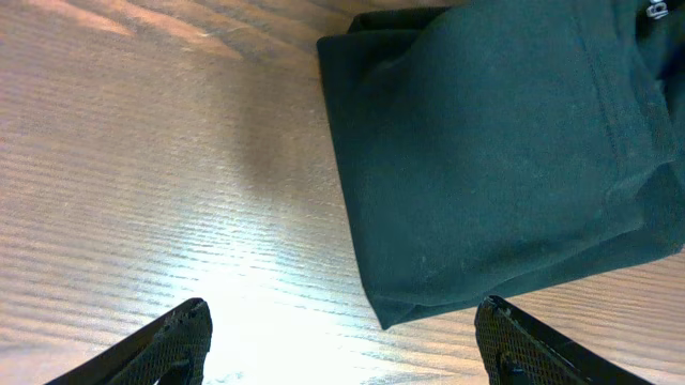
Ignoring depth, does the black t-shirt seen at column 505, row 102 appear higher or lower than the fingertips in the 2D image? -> In the 2D image, the black t-shirt seen at column 505, row 102 appears higher than the fingertips.
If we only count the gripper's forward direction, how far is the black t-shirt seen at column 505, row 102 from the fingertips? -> I'd say 5.0 inches.
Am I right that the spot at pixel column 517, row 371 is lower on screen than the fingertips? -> Yep.
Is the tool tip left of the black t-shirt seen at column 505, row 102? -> yep
